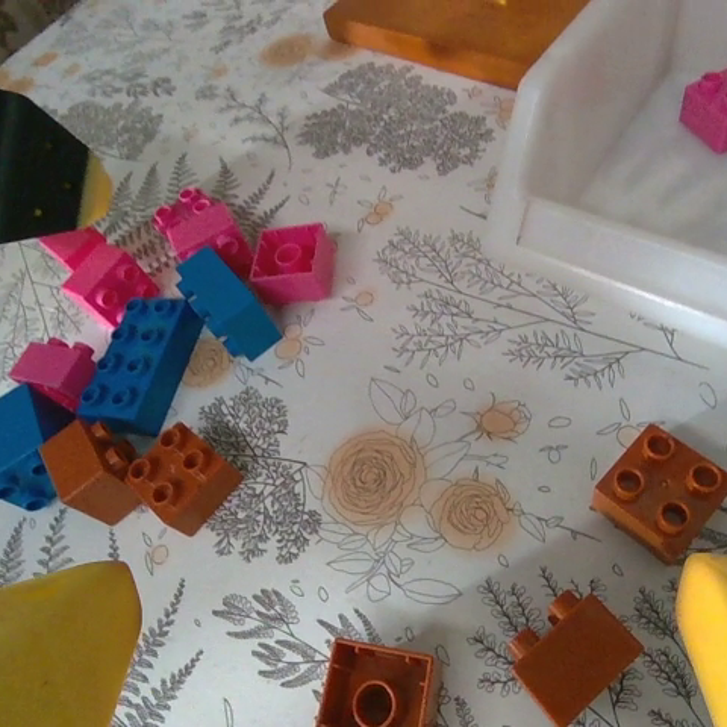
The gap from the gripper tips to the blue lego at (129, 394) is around twenty centimetres.
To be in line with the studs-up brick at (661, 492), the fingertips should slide eight centimetres right.
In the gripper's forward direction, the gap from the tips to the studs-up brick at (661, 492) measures eight centimetres.
